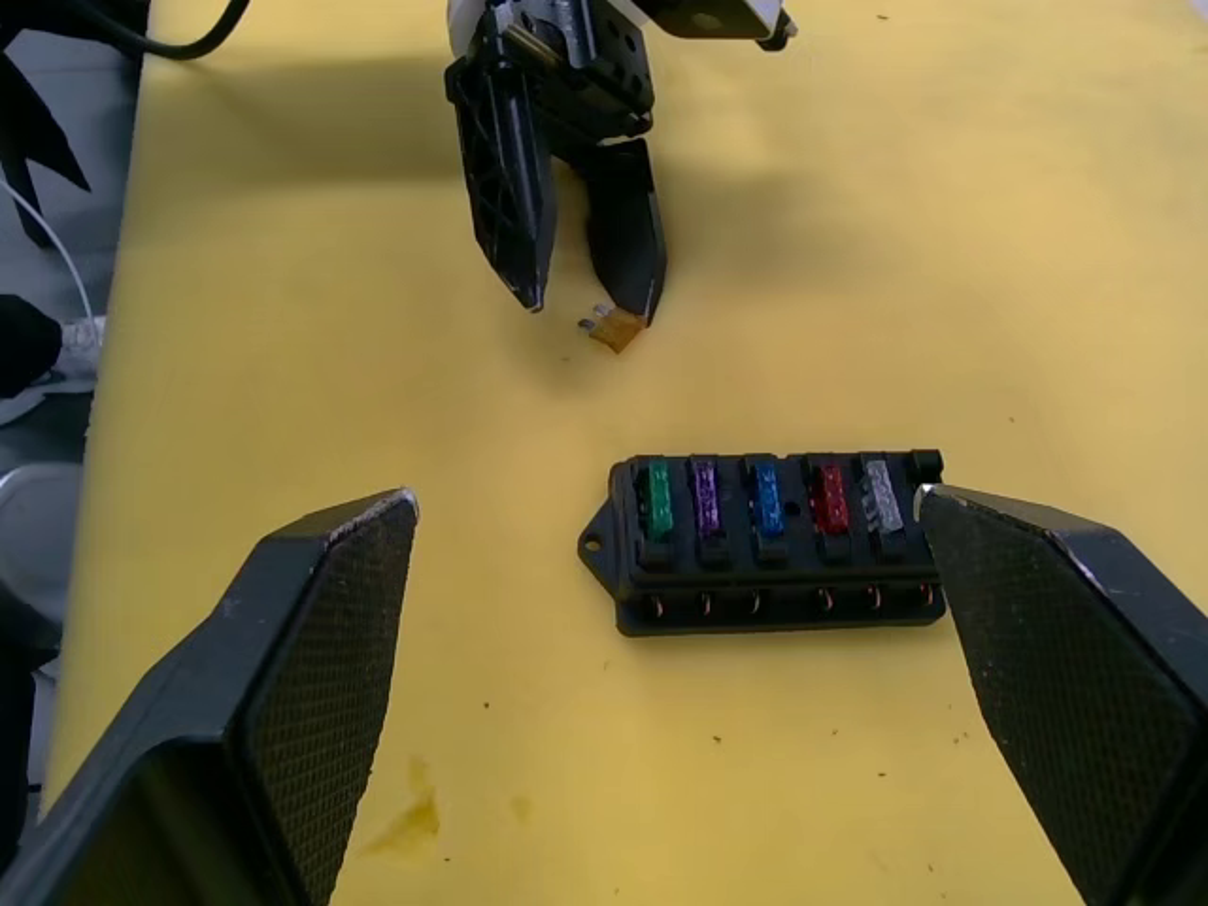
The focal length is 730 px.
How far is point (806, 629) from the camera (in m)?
0.20
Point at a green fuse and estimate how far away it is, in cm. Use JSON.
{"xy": [661, 523], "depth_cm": 19.0}
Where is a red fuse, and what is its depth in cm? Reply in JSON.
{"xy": [827, 489], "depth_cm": 19.8}
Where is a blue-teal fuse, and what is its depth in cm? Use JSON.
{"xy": [769, 514], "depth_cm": 19.4}
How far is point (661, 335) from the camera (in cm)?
25.1
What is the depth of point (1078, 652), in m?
0.07
